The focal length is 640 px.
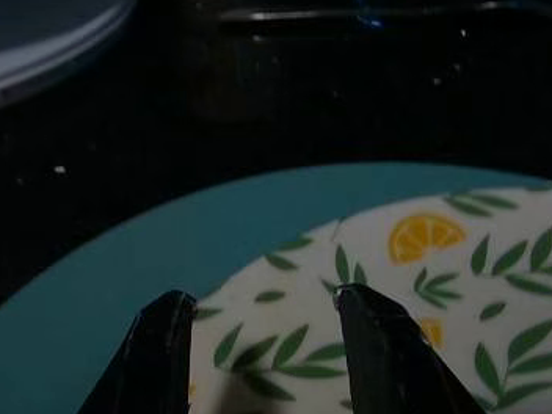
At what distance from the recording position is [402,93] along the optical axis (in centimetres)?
28.0

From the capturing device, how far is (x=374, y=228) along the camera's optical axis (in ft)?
0.60

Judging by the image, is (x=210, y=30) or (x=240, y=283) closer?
(x=240, y=283)

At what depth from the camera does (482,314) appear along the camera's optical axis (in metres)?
0.16

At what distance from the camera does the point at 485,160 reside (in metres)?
0.24

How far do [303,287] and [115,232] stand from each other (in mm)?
60

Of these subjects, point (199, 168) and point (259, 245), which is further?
point (199, 168)

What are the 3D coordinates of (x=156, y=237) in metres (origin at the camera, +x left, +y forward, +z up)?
(0.036, 0.187, -0.009)

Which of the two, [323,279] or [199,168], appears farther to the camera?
[199,168]

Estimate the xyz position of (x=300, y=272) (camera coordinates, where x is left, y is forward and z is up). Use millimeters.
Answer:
(-6, 174, -17)

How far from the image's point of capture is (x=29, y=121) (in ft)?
0.90

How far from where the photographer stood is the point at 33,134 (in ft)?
0.88

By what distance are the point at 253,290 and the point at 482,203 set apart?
0.230 feet

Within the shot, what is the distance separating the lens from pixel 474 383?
14.5 centimetres

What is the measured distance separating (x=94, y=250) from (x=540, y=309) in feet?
0.39

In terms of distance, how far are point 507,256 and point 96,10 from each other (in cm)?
24.9

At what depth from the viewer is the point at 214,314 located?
0.539 ft

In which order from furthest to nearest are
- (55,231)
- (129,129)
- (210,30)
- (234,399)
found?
(210,30) > (129,129) > (55,231) > (234,399)

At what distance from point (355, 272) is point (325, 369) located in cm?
3.2

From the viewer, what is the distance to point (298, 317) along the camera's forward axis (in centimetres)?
16.2

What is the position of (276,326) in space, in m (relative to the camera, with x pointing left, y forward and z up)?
(0.000, 0.160, -0.030)

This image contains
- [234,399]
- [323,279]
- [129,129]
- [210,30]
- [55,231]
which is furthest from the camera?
[210,30]

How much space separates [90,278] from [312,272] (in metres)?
0.06
